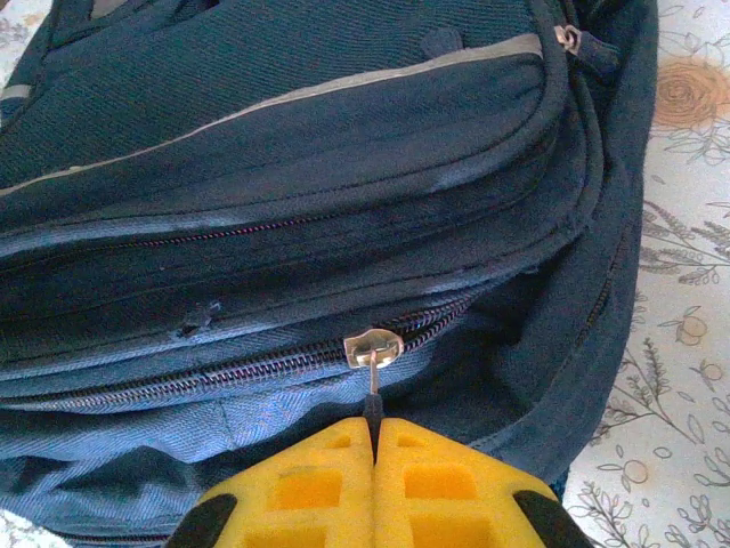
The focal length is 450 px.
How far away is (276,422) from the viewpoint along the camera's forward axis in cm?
12.3

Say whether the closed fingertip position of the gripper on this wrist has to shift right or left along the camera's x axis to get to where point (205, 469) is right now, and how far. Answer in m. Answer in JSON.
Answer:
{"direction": "left", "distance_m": 0.048}

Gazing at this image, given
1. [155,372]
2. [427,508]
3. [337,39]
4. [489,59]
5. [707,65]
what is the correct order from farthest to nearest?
[707,65] → [337,39] → [489,59] → [155,372] → [427,508]

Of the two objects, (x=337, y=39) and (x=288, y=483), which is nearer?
(x=288, y=483)

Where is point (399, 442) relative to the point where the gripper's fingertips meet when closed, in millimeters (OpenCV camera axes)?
(4, -5, -13)

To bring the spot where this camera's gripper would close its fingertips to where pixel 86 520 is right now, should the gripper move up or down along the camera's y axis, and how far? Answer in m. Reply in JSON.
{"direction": "down", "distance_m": 0.039}

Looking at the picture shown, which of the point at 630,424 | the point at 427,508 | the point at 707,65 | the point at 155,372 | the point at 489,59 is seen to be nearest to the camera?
the point at 427,508

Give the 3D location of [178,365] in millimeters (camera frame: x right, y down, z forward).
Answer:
(-49, 24, 114)

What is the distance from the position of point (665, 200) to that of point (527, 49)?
130 mm

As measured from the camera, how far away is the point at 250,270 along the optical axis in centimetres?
12.3

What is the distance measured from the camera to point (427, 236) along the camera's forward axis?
0.397 feet

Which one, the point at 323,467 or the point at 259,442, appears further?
the point at 259,442

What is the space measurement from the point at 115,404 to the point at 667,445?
0.210 m

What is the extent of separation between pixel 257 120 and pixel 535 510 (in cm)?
13.4

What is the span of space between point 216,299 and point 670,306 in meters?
0.200

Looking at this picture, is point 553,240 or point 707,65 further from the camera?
point 707,65

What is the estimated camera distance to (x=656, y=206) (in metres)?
0.221

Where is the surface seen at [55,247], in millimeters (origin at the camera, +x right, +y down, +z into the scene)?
(-90, -8, 126)

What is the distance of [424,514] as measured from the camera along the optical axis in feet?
0.191

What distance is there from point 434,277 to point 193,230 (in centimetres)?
6.8

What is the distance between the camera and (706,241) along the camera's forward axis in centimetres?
20.9

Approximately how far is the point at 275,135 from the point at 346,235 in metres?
0.046

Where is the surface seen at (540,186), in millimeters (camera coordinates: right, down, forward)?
(50, -25, 129)

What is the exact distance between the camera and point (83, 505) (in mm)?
129

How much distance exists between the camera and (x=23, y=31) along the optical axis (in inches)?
17.31

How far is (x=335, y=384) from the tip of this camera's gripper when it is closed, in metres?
0.026

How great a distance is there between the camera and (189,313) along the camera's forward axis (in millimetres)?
116
